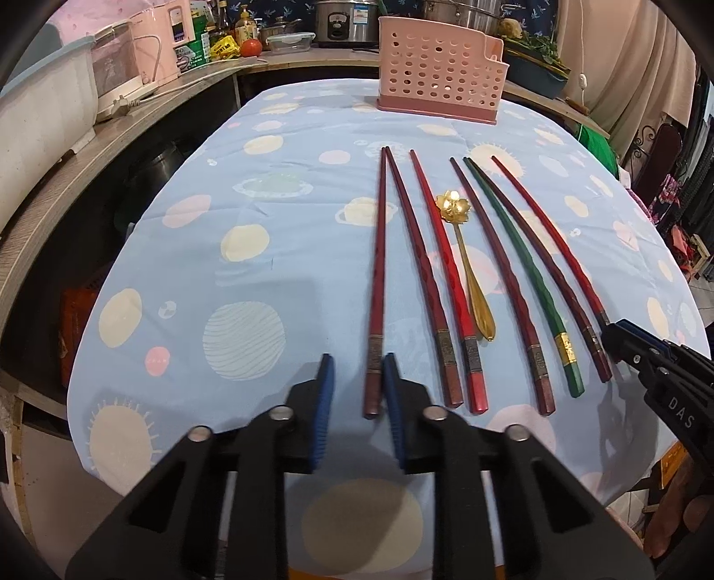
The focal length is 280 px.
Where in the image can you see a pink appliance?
(156, 45)

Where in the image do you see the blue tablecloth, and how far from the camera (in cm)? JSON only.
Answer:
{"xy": [223, 223], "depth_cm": 18.5}

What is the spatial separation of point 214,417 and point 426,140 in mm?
312

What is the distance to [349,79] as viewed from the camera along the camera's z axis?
463mm

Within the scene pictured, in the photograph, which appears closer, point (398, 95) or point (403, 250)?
point (403, 250)

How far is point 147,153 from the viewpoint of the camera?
386mm

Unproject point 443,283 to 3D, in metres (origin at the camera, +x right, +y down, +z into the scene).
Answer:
(0.051, -0.003, 0.158)

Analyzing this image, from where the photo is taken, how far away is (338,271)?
16.1 cm

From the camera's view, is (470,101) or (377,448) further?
(470,101)

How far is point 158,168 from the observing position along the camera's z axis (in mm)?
403

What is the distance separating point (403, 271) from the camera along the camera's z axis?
162mm

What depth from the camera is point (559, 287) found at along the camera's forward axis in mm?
156

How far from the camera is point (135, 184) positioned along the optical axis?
388 mm

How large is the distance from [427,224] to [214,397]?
17.2 centimetres

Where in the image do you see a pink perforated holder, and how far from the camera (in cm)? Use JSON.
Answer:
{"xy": [442, 76], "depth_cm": 27.5}

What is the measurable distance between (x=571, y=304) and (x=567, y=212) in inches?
4.92

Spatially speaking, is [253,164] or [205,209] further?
[253,164]

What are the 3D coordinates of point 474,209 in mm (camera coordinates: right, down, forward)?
(93, -64, 199)

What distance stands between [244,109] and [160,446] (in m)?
0.473

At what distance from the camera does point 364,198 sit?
0.201 metres

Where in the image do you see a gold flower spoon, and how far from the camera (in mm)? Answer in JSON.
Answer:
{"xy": [464, 259], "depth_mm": 169}
